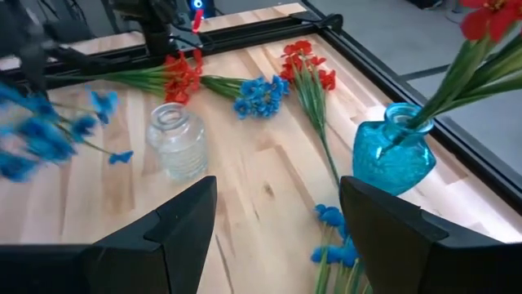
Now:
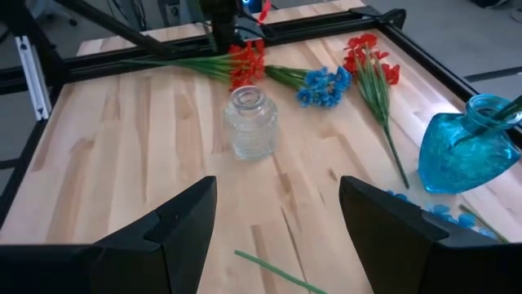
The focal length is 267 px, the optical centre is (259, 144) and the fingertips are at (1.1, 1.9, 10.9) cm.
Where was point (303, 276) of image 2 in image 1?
out of view
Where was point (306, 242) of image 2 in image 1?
[239, 266]
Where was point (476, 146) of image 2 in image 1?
[397, 154]
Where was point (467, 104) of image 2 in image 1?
[385, 113]
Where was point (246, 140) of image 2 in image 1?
[172, 161]
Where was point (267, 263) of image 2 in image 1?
out of view
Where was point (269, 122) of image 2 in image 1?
[195, 141]
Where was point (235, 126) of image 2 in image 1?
[157, 148]
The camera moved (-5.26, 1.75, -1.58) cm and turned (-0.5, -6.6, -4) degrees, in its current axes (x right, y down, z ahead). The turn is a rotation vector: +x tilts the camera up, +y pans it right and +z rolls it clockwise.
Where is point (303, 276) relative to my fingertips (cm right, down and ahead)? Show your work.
Match in image 1: out of view, so can't triangulate
Depth ~ 28.7 cm
Right of the camera = (x - centre x) * depth / focal length = (303 - 259) * 28.7 / 267 = 4.7 cm
Down from the camera = (y - centre y) * depth / focal length = (276 - 144) * 28.7 / 267 = 14.2 cm
From the fingertips = (right, down, depth) - fingertips = (4.7, 14.2, 28.7) - (1.1, 1.9, 10.9) = (3.6, 12.3, 17.8) cm
If I closed now, would that point be between the fingertips? no
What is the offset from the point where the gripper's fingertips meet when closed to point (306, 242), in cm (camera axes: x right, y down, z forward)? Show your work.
Match in image 1: (239, 266)
Lens distortion: small
With the camera's turn undone = (239, 266) rotated by (0.5, 6.6, 4) degrees = (261, 262)
Shift in x = 261 - 306 = -45 px
Pixels from centre = 261 - 259 = 2 px
Depth = (focal length * move right - pixels from centre * move ahead) / shift = (267 * (-5.26) - 2 * (-1.58)) / (-45) = (-1404.42 - (-3.16)) / (-45) = -1401.26 / (-45) = 31.1 cm
Right of the camera = (x - centre x) * depth / focal length = (306 - 259) * 31.1 / 267 = 5.5 cm
Down from the camera = (y - centre y) * depth / focal length = (242 - 144) * 31.1 / 267 = 11.4 cm
From the fingertips = (right, down, depth) - fingertips = (5.5, 11.4, 31.1) - (1.1, 1.9, 10.9) = (4.4, 9.5, 20.2) cm
If I closed now, would that point be between the fingertips? no
